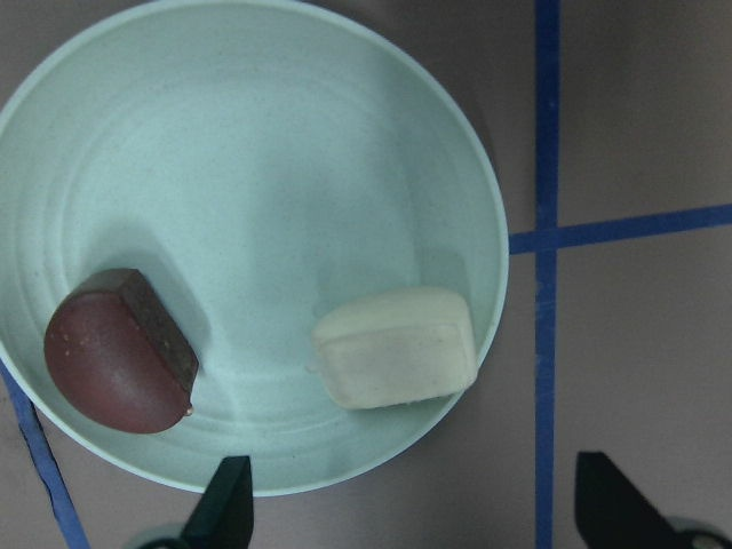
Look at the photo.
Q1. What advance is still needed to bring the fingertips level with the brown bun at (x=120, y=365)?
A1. About 3.4 centimetres

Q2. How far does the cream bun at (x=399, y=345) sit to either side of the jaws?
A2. Left: 0.1 centimetres

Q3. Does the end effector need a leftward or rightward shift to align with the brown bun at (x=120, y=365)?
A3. Left

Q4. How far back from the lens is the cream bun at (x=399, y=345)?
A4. About 19.8 centimetres

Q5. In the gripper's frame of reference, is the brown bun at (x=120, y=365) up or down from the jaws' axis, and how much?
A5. Up: 2.2 centimetres

